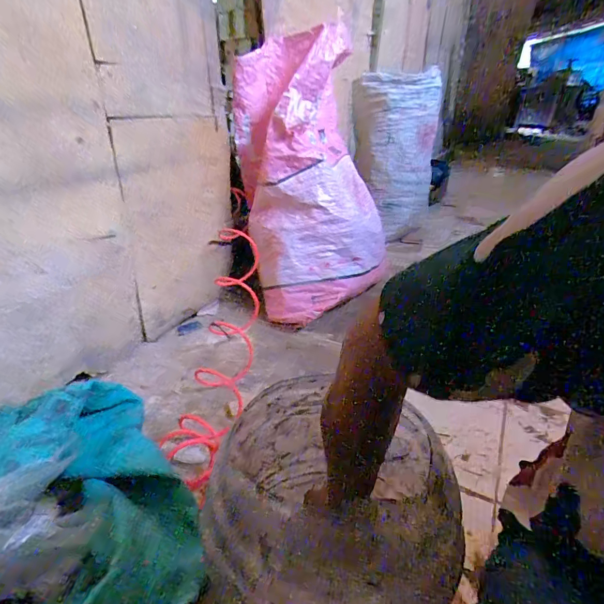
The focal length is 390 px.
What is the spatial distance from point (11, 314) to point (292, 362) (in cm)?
58.1

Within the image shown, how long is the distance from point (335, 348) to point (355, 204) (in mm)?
394

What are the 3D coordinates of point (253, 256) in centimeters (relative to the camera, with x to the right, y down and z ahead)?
(-13.7, -13.0, 110.8)

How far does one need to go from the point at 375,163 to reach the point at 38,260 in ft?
4.053

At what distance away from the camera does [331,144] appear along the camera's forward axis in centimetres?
117.2

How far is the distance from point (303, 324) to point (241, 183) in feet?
1.485

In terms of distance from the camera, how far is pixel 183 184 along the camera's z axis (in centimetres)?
96.4

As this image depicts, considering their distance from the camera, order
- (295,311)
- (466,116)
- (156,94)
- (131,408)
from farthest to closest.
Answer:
1. (466,116)
2. (295,311)
3. (156,94)
4. (131,408)

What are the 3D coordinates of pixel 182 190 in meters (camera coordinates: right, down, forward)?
(-0.295, -0.276, 0.968)

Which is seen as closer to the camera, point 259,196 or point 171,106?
point 171,106

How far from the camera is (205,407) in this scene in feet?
2.683

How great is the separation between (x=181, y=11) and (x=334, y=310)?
761mm

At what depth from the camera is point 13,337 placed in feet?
2.270

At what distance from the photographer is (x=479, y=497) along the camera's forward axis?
66.7 centimetres

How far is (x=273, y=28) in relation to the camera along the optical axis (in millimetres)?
957

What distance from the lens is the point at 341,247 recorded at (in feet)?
3.407

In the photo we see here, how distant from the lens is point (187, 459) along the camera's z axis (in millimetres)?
711

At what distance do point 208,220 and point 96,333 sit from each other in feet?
1.320

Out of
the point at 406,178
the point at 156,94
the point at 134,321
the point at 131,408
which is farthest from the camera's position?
the point at 406,178

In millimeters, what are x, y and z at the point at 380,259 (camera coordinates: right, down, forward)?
(226, -121, 1119)

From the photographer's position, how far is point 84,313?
807 mm

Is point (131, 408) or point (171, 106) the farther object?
point (171, 106)

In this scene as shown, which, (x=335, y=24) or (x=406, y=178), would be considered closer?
(x=335, y=24)
